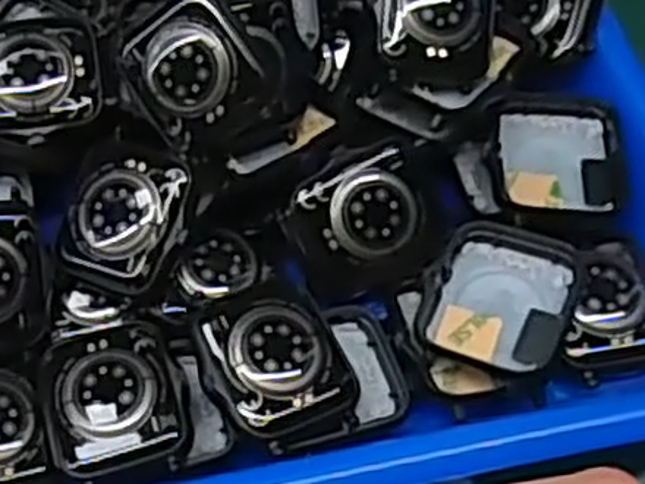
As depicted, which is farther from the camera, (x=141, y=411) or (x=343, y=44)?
(x=343, y=44)

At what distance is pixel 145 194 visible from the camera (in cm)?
27.4

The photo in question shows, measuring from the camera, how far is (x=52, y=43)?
28.0cm

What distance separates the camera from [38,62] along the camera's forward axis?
27.7 cm

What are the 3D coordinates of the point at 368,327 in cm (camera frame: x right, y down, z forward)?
(1.2, 2.4, 29.2)

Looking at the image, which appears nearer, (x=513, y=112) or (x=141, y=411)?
(x=141, y=411)

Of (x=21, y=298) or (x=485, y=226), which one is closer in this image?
(x=21, y=298)

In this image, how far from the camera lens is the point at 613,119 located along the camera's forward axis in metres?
0.321

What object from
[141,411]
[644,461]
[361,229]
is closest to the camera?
[141,411]

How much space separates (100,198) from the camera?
0.897ft

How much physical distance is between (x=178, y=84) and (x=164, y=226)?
1.55 inches

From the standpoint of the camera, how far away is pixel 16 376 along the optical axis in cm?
26.8

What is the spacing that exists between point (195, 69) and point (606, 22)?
13.5cm

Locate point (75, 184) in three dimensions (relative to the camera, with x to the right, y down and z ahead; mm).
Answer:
(-70, -16, 282)

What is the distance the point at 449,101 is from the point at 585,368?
3.36 inches

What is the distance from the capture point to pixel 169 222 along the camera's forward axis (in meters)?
0.272

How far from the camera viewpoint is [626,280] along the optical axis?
0.995 feet

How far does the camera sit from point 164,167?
27.5 centimetres

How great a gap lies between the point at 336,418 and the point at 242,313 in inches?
1.43

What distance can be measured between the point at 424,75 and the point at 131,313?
0.369 feet

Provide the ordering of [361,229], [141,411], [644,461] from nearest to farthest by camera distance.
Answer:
[141,411], [361,229], [644,461]

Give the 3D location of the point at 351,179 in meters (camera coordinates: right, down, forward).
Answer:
(0.007, -0.017, 0.288)
